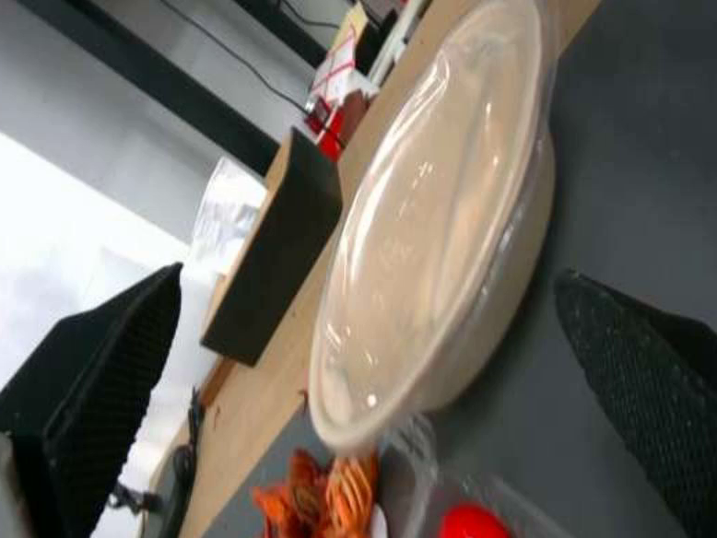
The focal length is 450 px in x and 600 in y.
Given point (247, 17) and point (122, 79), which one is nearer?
point (122, 79)

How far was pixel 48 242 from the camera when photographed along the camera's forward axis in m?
0.62

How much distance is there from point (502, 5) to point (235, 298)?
402 millimetres

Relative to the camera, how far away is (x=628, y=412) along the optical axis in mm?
99

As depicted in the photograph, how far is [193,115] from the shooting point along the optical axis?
0.68 m

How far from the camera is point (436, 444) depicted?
26.9cm

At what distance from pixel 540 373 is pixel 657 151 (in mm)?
95

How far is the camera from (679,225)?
0.647 ft

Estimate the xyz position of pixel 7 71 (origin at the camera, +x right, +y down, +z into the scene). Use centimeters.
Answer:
(-47.3, -20.0, 56.5)

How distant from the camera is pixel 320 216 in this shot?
1.659ft

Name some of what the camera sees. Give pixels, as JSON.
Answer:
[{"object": "bowl", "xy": [438, 220]}]

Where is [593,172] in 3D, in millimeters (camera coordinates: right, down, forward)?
(123, -38, 243)

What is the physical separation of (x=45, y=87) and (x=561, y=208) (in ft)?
2.19

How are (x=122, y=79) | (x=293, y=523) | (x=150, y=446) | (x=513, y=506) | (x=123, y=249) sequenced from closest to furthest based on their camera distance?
(x=513, y=506) → (x=293, y=523) → (x=123, y=249) → (x=122, y=79) → (x=150, y=446)

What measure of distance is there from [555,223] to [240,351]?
17.16 inches

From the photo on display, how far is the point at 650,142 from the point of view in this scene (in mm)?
221

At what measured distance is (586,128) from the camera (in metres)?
0.26

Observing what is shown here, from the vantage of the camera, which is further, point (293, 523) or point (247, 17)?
point (247, 17)
